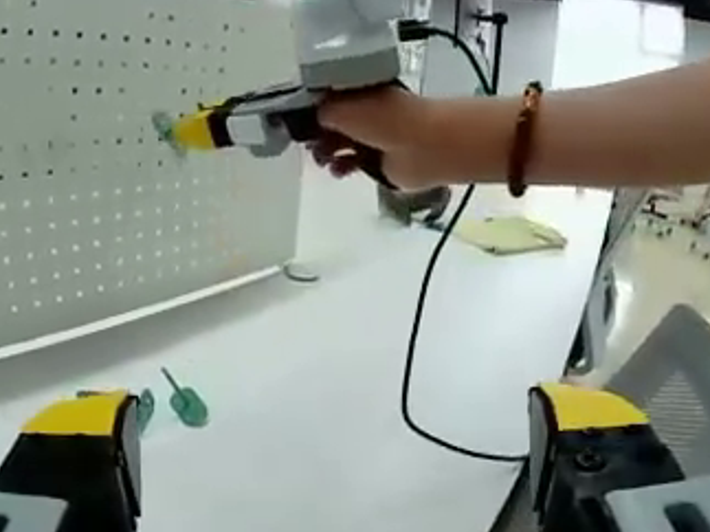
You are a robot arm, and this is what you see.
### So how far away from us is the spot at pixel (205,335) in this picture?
49.6cm

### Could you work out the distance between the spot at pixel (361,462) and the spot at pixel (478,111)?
27.4cm

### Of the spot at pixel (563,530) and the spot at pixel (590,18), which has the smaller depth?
the spot at pixel (563,530)

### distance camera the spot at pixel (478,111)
25.0cm

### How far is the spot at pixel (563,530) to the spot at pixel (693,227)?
564.5cm

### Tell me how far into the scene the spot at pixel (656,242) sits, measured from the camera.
395.0cm

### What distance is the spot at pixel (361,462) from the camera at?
35.2cm

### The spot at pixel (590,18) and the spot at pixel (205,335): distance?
571.8cm

